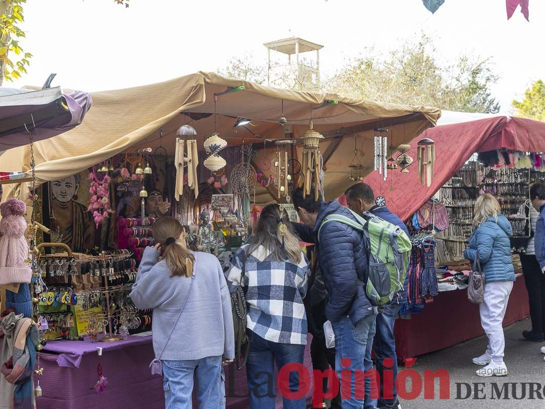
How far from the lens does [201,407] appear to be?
3.39 metres

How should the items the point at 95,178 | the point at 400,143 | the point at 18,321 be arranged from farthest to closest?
the point at 400,143, the point at 95,178, the point at 18,321

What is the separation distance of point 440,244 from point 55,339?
17.9 feet

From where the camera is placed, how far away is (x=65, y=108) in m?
2.84

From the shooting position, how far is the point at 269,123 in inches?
226

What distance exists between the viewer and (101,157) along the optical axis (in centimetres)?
342

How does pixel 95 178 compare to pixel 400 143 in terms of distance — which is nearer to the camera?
pixel 95 178

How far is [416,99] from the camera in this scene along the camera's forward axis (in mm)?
22801

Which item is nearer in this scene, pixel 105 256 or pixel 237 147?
pixel 105 256

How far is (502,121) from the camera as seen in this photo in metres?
5.79

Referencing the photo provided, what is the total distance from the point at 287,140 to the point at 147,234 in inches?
59.4

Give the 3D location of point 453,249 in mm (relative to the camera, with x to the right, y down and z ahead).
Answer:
(2530, 629, 7798)

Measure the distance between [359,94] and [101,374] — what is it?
20345 millimetres

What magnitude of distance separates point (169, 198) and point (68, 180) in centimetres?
108

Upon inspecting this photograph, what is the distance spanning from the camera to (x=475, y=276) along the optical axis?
5.38 metres

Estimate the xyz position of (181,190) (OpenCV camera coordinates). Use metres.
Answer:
(-0.61, -0.09, 3.81)

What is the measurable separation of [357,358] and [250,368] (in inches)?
27.8

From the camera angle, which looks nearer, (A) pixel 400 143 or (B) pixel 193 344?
(B) pixel 193 344

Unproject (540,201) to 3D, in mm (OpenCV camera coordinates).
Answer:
(2864, -28, 5966)

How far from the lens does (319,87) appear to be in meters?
23.8

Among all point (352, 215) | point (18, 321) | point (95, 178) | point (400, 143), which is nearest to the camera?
point (18, 321)

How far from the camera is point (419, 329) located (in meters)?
5.95

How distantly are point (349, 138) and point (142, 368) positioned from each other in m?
3.29
